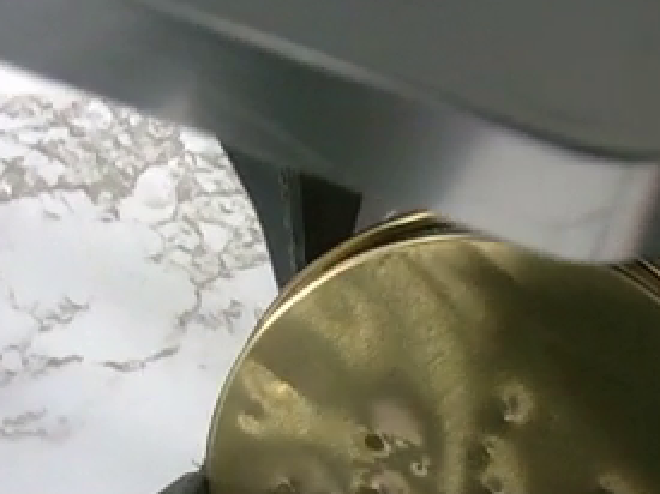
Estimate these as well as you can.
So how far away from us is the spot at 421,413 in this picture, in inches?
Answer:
5.2 inches.
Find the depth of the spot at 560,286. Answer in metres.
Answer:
0.124 metres.
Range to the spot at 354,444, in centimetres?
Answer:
13.4 centimetres.
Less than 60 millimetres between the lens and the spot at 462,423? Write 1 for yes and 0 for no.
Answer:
0
